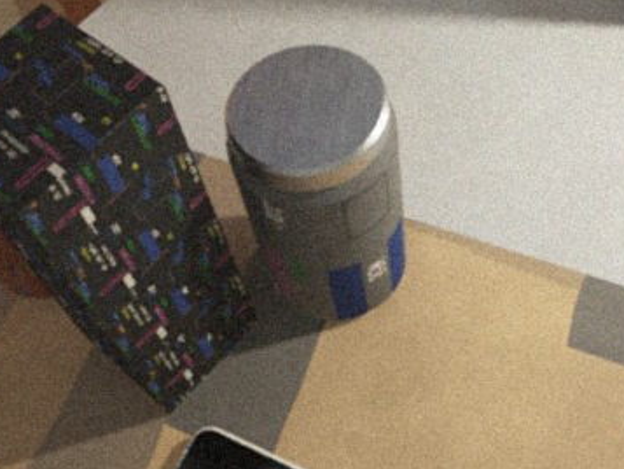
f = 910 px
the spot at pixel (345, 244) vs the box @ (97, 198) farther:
the spot at pixel (345, 244)
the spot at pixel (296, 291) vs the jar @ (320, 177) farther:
the spot at pixel (296, 291)
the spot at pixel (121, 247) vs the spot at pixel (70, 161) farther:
the spot at pixel (121, 247)
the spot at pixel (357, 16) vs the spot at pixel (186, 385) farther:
the spot at pixel (357, 16)
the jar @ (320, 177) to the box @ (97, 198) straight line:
0.092m
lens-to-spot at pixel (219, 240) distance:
0.406m
